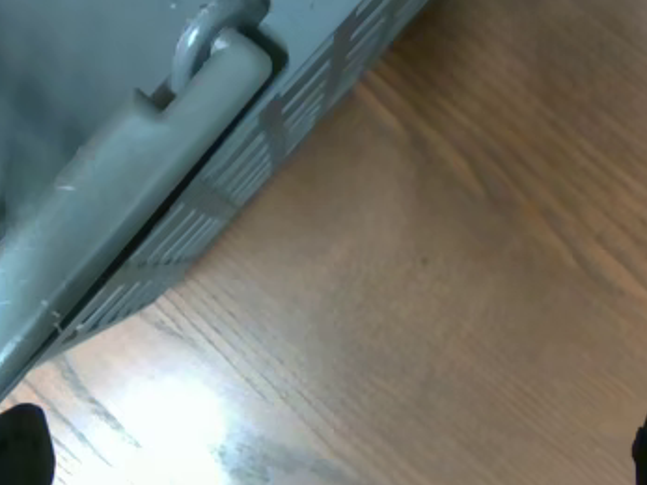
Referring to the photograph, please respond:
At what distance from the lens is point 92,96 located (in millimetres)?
358

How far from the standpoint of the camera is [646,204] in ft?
1.232

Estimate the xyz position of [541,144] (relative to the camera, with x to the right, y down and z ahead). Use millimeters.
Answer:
(138, -62, 379)

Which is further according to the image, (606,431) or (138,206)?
(606,431)

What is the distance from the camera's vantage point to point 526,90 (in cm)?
38.2

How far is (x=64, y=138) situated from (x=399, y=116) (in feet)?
0.665

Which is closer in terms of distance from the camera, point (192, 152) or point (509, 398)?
point (192, 152)

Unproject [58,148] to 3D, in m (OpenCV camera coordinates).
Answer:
(-0.155, -0.055, 0.356)

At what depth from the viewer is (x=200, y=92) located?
4.20 inches

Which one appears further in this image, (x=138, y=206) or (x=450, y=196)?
(x=450, y=196)

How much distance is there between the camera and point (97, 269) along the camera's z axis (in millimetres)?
106

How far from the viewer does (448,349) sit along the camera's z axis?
371 mm

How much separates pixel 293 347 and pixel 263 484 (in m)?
0.083

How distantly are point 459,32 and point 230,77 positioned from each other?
31.6 centimetres

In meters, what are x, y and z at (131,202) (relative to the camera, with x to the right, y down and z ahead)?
(-0.033, -0.007, 0.105)

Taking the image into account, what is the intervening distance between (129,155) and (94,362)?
30.3 centimetres

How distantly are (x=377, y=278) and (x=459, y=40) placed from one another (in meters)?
0.162

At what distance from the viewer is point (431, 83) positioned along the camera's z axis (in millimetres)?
383

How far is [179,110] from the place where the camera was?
4.18 inches

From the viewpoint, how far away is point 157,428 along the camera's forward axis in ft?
1.217

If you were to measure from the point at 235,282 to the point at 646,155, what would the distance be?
0.271 metres
